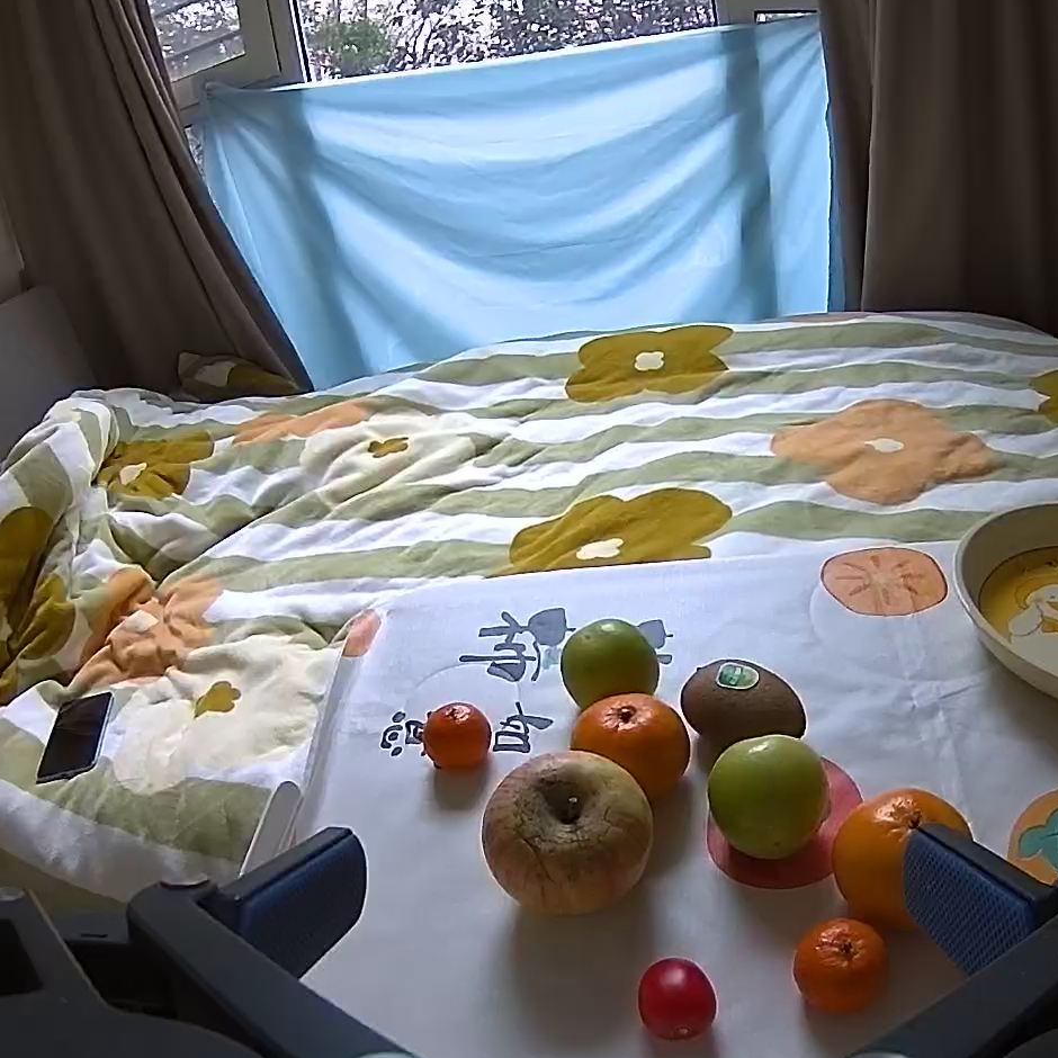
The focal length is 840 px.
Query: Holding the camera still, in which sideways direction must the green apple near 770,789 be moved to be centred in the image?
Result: Left.
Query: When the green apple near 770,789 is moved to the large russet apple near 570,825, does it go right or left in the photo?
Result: Left.
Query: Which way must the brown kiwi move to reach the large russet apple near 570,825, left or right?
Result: Left.
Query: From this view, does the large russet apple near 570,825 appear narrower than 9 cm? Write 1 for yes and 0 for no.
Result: 1
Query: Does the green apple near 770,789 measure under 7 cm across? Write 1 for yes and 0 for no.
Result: 1
